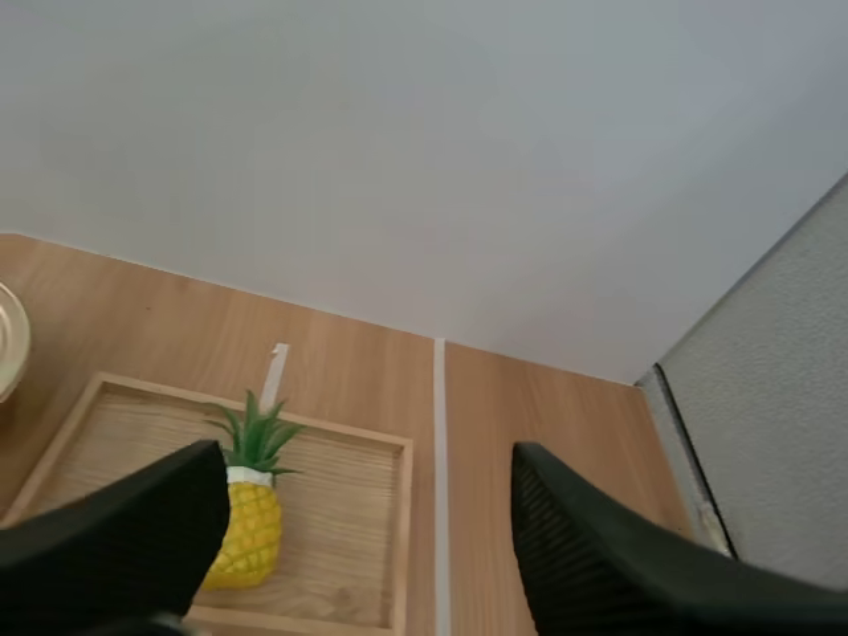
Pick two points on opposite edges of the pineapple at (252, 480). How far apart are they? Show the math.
Physical span: about 12.0 cm
Edges: (249, 586), (255, 402)
Span in pixels = sqrt((255 - 249)^2 + (586 - 402)^2) = 184 px
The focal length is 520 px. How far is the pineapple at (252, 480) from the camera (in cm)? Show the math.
Depth = focal length * physical span / span in pixels = 520 * 12.0 / 184 = 33.9 cm
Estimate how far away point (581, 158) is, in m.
0.423
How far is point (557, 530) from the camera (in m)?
0.085
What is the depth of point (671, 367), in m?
0.596
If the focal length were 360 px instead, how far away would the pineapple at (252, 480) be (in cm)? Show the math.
Depth = focal length * physical span / span in pixels = 360 * 12.0 / 184 = 23.5 cm
